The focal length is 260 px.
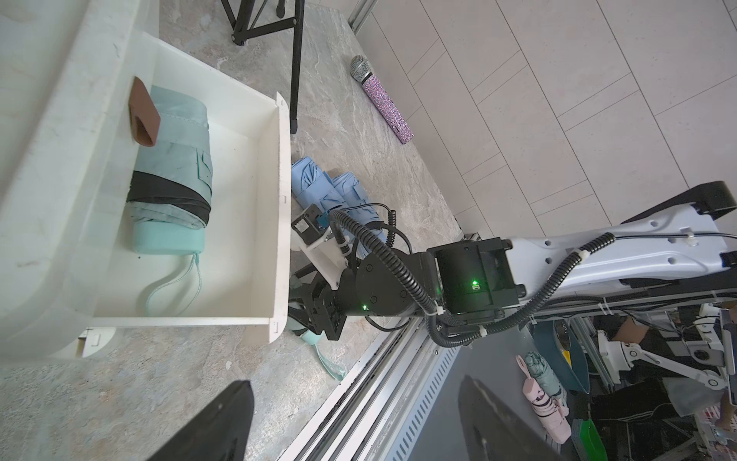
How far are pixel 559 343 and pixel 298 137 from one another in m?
0.94

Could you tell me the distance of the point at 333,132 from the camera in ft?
1.84

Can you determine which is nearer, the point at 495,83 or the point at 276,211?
the point at 276,211

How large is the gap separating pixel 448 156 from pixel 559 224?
348 millimetres

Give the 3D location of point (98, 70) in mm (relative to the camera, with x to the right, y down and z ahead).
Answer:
(-119, -73, 118)

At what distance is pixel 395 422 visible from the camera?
43.9 centimetres

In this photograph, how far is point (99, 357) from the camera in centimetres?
25.4

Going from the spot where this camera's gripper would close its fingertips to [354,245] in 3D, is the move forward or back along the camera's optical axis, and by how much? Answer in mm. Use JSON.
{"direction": "forward", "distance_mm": 204}

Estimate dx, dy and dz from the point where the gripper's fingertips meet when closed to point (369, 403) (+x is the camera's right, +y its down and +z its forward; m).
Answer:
(0.018, 0.201, 0.331)

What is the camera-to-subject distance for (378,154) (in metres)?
0.64

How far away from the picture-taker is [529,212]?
72.2cm

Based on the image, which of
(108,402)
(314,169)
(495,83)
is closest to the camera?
(108,402)

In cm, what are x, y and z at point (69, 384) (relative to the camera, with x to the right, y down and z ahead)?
(-26.9, 12.3, 23.8)

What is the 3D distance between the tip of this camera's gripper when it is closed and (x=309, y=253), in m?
0.20

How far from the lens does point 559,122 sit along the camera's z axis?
0.61m

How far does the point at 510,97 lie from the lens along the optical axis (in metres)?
0.65

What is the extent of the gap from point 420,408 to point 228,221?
0.45m

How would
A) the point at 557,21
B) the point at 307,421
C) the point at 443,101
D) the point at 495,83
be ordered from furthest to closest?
the point at 443,101 → the point at 495,83 → the point at 557,21 → the point at 307,421

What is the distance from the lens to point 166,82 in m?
0.26

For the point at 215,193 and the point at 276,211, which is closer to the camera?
the point at 276,211

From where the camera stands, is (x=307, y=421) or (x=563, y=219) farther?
(x=563, y=219)

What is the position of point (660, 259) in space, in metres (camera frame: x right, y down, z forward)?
(0.267, 0.015, 0.227)

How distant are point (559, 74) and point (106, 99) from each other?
30.88 inches

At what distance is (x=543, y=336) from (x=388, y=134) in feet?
2.46

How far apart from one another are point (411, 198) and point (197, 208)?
0.53 m

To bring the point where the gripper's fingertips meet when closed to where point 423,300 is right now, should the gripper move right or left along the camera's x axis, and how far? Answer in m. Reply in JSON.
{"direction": "right", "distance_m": 0.050}

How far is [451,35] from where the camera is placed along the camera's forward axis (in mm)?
669
